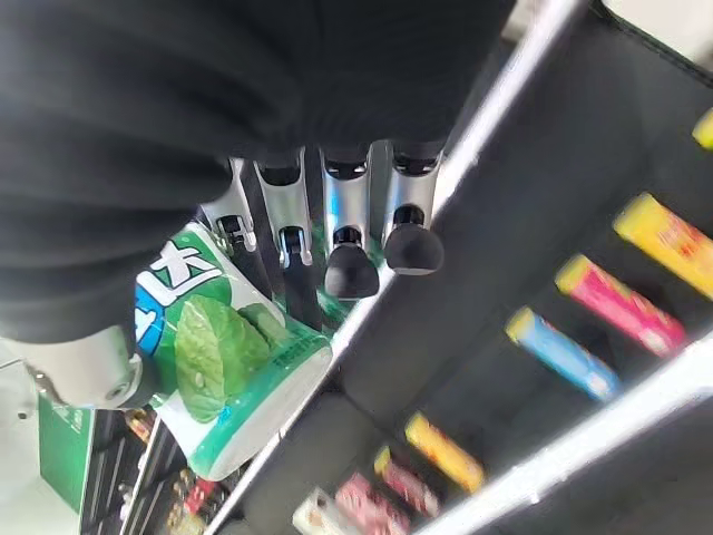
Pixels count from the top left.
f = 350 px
Tell me whether the spot at (531, 359) is closer to the camera than the spot at (291, 392).
No.
Relative to the camera, is the spot at (287, 145) farther off than the spot at (287, 250)?
No.
How much farther away does the spot at (391, 229) sit than the spot at (412, 135)? I need it in mm. Use a full sentence.
From the viewpoint, the spot at (391, 229) is farther than the spot at (412, 135) by approximately 63 mm.
depth of the spot at (392, 258)
I need it in mm. Use a full sentence.
The spot at (392, 258) sits 138 mm from the camera.
